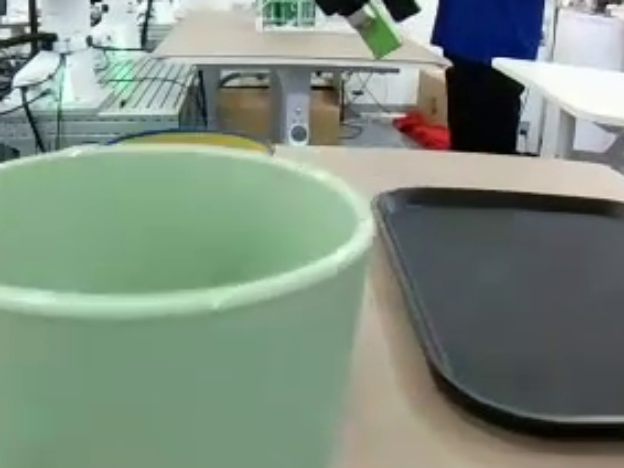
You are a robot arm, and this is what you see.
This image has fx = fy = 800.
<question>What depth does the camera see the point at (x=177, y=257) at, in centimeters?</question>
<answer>18.7</answer>
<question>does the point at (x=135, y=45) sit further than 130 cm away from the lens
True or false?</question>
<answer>true</answer>
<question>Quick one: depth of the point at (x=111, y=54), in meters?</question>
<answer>2.295</answer>
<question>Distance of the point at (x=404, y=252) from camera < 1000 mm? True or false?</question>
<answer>true</answer>
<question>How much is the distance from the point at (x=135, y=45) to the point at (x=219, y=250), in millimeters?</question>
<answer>2389</answer>
